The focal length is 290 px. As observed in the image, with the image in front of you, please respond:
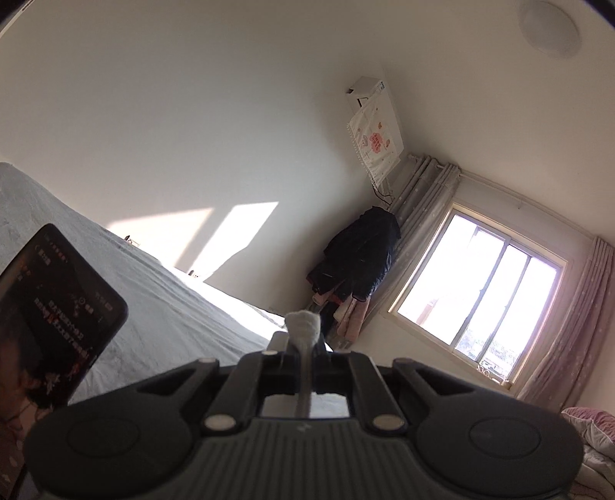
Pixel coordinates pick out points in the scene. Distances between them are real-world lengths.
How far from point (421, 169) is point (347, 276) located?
1487 mm

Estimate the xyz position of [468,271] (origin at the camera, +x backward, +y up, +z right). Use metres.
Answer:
(-2.457, -0.006, 1.592)

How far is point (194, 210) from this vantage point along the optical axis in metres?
1.518

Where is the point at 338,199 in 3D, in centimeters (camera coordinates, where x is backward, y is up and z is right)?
(-237.8, 60.6, 29.7)

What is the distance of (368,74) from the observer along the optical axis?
185.4 cm

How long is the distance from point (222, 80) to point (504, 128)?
6.897 feet

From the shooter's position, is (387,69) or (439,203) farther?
(439,203)

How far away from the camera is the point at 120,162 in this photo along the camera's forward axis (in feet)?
3.528

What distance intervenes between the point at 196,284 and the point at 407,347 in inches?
78.47

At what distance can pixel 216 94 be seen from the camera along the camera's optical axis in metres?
1.233

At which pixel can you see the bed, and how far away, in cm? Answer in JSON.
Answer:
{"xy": [161, 307], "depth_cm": 62.8}

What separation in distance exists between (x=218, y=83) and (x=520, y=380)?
117.14 inches

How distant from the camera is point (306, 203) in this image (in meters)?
2.139

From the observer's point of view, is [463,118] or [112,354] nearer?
[112,354]

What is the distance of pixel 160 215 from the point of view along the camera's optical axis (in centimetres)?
137.5

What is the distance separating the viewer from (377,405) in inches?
2.69

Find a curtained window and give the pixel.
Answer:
(480, 292)

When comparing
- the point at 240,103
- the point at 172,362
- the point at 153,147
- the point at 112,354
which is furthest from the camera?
the point at 240,103

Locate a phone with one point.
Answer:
(50, 307)

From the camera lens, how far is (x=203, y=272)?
69.78 inches
